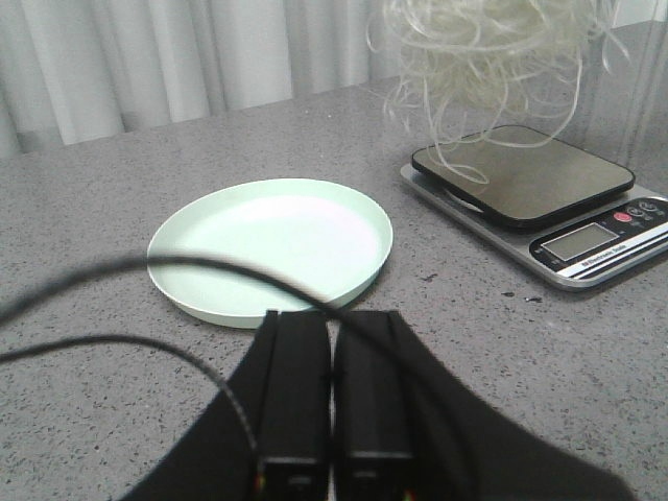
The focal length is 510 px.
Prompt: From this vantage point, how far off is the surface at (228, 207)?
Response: 45.1 centimetres

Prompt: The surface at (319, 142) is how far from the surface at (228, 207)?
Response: 18.4 centimetres

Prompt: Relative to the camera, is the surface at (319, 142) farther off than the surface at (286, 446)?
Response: yes

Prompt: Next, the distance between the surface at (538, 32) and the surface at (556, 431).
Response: 23.4 centimetres

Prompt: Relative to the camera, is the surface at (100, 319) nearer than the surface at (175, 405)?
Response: no

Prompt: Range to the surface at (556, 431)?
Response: 26.0 centimetres

